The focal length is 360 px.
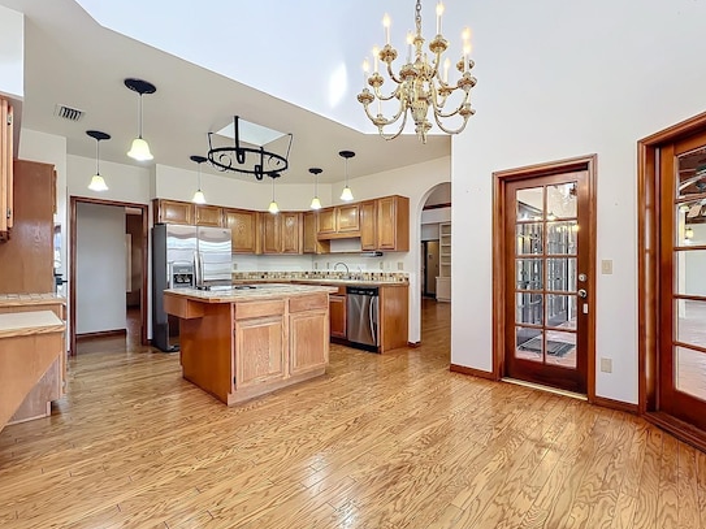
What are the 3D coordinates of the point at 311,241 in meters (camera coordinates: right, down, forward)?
(-0.70, -0.41, 6.34)

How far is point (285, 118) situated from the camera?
363 cm

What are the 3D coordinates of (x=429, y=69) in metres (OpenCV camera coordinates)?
(0.47, -1.16, 2.13)

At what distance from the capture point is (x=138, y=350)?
16.6ft

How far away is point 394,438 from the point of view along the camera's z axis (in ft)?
7.74

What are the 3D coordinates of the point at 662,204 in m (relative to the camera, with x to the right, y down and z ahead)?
(2.29, -0.44, 2.53)

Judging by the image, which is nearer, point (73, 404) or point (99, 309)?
point (73, 404)

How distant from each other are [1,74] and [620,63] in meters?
4.07

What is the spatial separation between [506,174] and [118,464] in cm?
369

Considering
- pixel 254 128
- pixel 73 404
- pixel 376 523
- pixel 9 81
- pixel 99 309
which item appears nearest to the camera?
pixel 376 523

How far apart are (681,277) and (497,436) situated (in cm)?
172

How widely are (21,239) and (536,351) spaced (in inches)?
188

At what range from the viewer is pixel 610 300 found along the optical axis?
9.08 ft

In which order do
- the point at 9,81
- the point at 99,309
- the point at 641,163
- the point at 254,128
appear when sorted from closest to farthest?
the point at 9,81 → the point at 641,163 → the point at 254,128 → the point at 99,309

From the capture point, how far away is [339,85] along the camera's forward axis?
3666mm

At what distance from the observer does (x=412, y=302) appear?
16.6 ft

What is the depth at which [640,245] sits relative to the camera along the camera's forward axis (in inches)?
102

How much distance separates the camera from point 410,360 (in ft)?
14.1

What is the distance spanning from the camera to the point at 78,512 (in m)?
1.75

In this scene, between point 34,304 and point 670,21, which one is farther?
point 34,304

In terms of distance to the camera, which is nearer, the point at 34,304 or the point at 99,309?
the point at 34,304

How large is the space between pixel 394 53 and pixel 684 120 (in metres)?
1.99

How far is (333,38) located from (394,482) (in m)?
3.80
